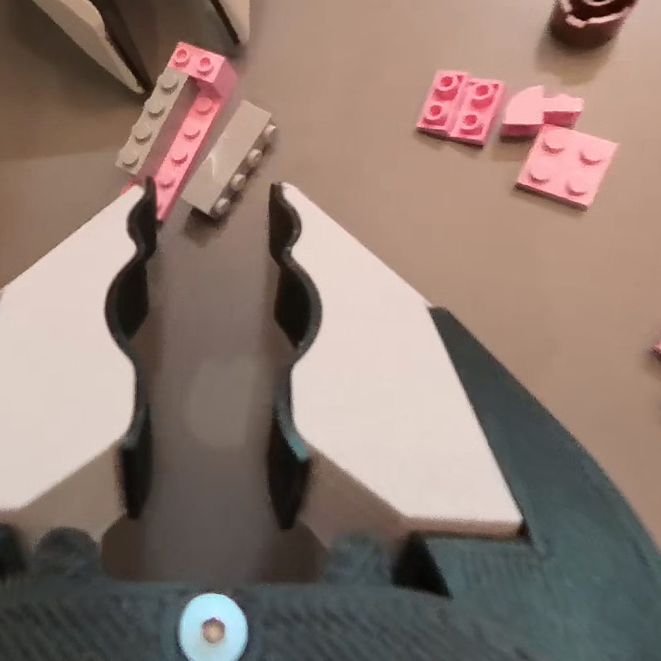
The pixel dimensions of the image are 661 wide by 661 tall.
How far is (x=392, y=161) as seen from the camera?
0.15 meters

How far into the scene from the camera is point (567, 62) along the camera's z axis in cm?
14.6

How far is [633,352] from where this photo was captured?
142 mm

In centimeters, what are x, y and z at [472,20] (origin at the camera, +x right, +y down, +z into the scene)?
(3.6, -8.3, 14.9)

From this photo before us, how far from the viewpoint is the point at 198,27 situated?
0.16m

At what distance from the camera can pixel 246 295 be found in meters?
0.15

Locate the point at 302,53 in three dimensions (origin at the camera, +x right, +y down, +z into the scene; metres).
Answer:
(-0.009, -0.080, 0.155)

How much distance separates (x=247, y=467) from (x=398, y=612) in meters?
0.10

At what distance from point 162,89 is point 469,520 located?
0.432ft

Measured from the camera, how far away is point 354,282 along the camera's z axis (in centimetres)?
10.1

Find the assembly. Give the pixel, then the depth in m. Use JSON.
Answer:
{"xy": [183, 126], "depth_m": 0.153}

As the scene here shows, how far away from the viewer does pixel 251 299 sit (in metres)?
0.15

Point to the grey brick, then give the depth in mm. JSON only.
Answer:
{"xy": [235, 162], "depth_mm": 149}

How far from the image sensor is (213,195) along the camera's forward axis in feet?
0.49
